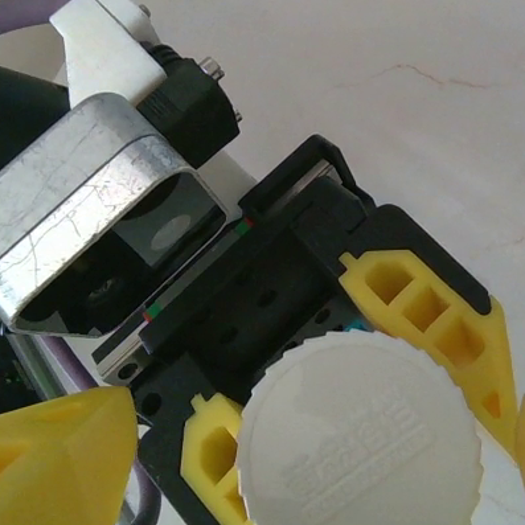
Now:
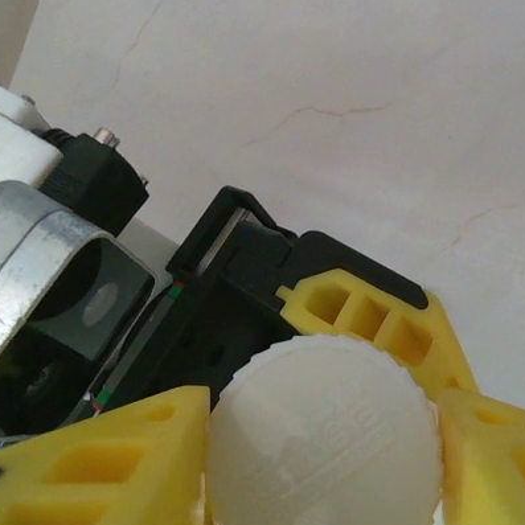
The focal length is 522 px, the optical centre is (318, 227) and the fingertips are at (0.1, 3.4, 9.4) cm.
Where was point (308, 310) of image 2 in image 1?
[367, 283]
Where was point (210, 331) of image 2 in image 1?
[267, 275]
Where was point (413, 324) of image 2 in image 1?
[469, 326]
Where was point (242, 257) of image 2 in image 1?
[315, 212]
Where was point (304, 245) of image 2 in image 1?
[380, 217]
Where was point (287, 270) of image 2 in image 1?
[356, 238]
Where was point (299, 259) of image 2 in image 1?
[371, 231]
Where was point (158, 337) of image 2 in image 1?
[216, 269]
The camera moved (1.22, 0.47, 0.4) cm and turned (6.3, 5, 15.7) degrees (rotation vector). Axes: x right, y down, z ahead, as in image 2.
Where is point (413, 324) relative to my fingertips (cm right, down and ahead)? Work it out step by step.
Same point in image 1: (469, 326)
Lens distortion: small
With the camera's turn undone = (469, 326) rotated by (-6.3, -5, -15.7) degrees = (453, 344)
Parallax in x = 453 - 413 = 40 px
Pixels from centre = 453 - 318 = 135 px
Depth = (focal length × move right - pixels from centre × move ahead) / parallax = (522 × 1.22 - 135 × 0.4) / 40 = (636.84 - 54) / 40 = 582.84 / 40 = 14.6 cm
Right of the camera = (x - centre x) × depth / focal length = (413 - 318) × 14.6 / 522 = 2.7 cm
Down from the camera = (y - centre y) × depth / focal length = (324 - 227) × 14.6 / 522 = 2.7 cm
Offset = (right, down, depth) - fingertips = (2.7, 2.7, 14.6) - (0.1, 3.4, 9.4) = (2.6, -0.7, 5.2) cm
Between the fingers? no
